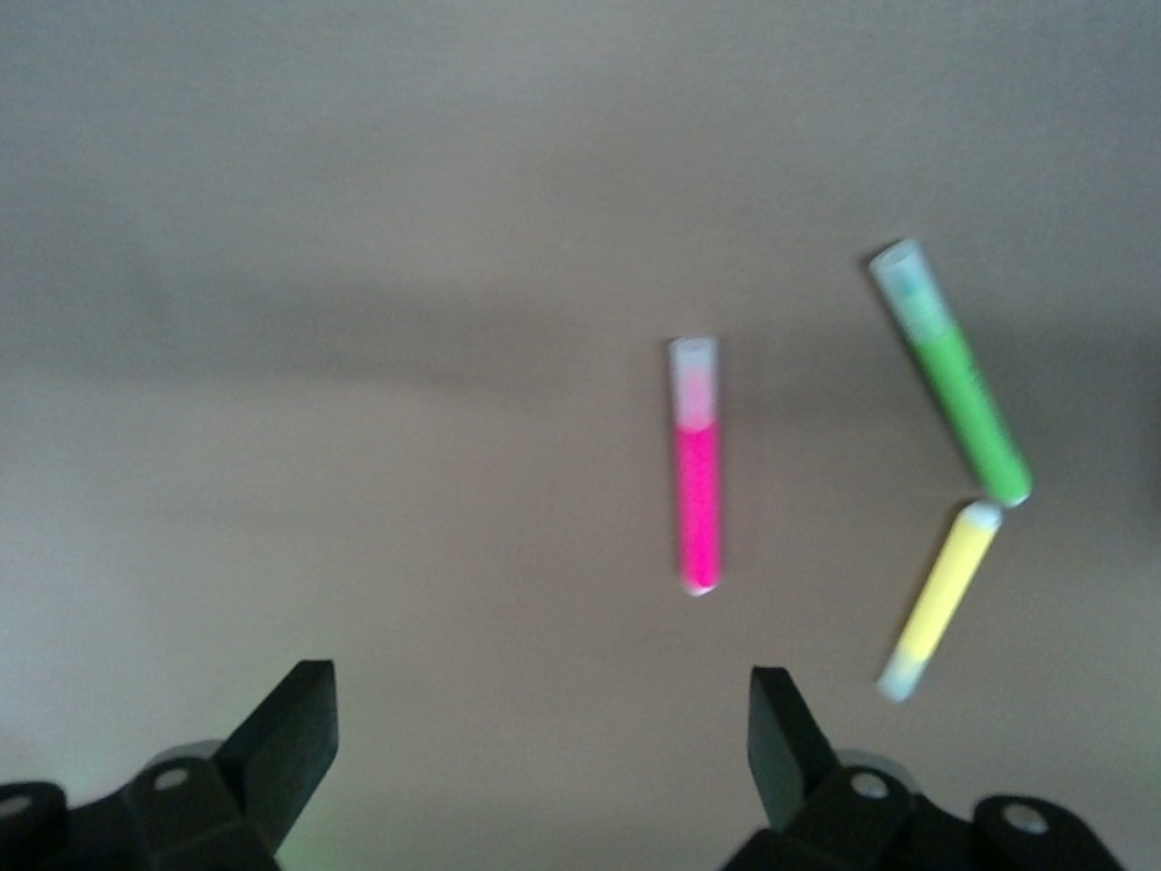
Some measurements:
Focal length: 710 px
Query: For a 3 centimeters opening, is the green pen narrow enough? Return a boolean.
Result: True
Query: Estimate depth: the green pen. Report lengths in centimeters.
Result: 24.5
